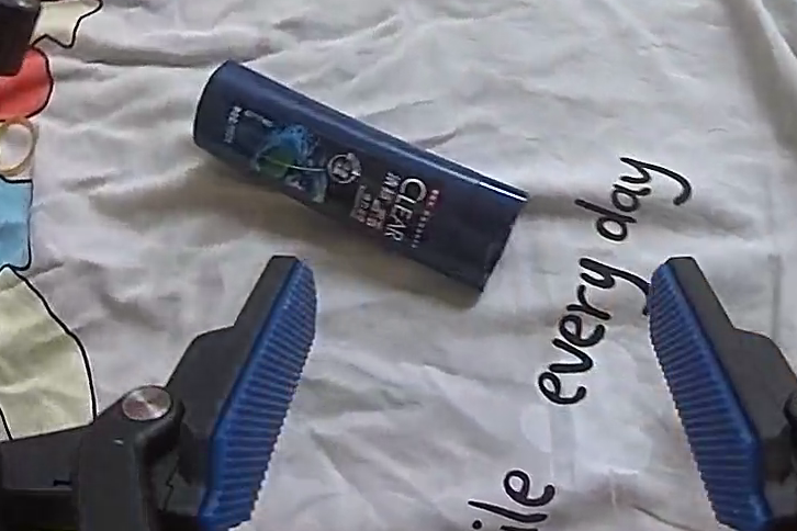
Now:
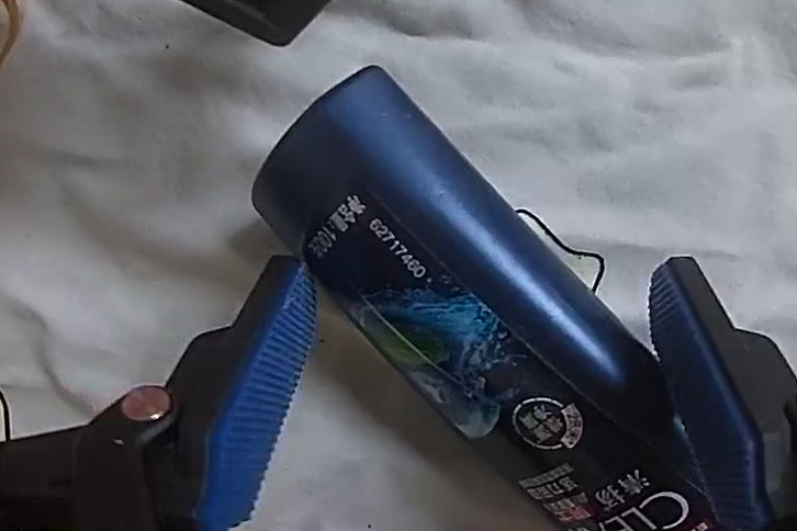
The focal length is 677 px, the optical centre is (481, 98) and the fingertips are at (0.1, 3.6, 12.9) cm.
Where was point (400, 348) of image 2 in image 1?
[275, 168]
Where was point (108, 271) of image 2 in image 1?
[126, 231]
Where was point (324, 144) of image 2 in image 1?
[214, 97]
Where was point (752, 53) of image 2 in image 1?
[410, 9]
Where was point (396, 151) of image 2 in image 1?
[247, 85]
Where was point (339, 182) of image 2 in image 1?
[228, 105]
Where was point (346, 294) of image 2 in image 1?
[245, 155]
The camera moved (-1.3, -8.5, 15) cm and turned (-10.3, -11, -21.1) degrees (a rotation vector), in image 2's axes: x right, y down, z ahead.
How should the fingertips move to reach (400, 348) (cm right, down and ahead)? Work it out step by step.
Match in image 1: (275, 168)
Lens distortion: small
Corrected for the turn = (275, 168) rotated by (10.3, 11, 21.1) degrees = (418, -5)
Parallax in y = -5 − 348 = -353 px
Pixels from centre = -5 − 98 = -103 px
Depth = (focal length × move down − pixels from centre × move ahead) ÷ parallax = (677 × (-8.5) − (-103) × 15) ÷ (-353) = (-5754.5 − (-1545)) ÷ (-353) = -4209.5 ÷ (-353) = 11.9 cm
Right of the camera ≈ -1.5 cm
Down from the camera ≈ 4.7 cm
From the fingertips = (right, down, depth) − fingertips = (-1.5, 4.7, 11.9) − (0.1, 3.6, 12.9) = (-1.6, 1.1, -1.0) cm
Between the fingers? yes
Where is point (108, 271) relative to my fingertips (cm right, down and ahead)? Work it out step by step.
Match in image 1: (126, 231)
Lens distortion: too large to triangulate
Depth ≈ 14.3 cm
Right of the camera ≈ -9.1 cm
Down from the camera ≈ 4.2 cm
From the fingertips = (right, down, depth) − fingertips = (-9.1, 4.2, 14.3) − (0.1, 3.6, 12.9) = (-9.2, 0.6, 1.4) cm
Between the fingers? no
